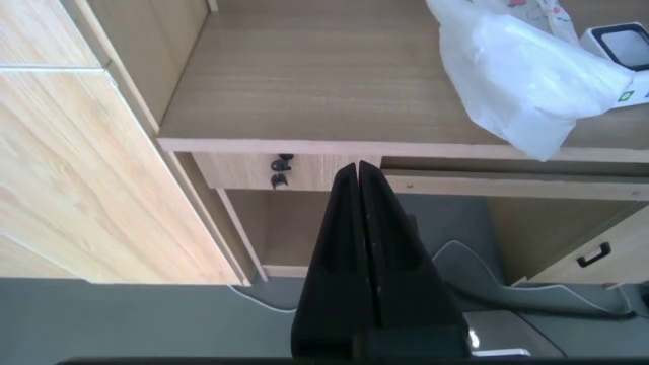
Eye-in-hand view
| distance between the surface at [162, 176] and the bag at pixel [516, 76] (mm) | 521 |
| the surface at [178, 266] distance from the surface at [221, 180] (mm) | 405 |
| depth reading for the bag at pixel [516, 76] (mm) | 375 |
